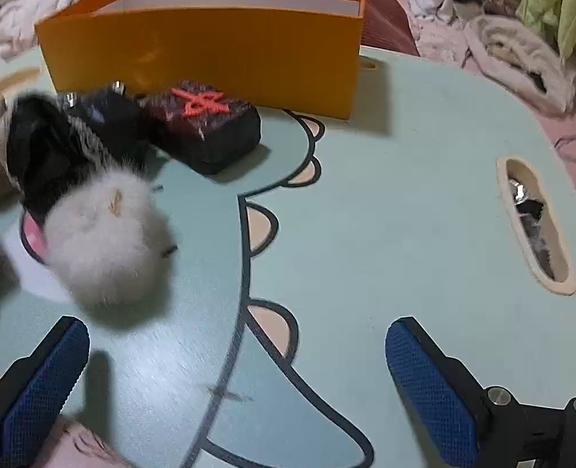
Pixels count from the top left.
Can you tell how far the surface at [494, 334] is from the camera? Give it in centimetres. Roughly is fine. 13 cm
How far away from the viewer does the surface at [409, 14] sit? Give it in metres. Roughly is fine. 0.77 m
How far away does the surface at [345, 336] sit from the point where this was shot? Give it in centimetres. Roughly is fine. 12 cm
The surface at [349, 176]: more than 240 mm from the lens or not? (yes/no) no
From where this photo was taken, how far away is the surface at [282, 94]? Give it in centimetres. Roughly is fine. 21 cm
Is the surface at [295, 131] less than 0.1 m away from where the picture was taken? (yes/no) no
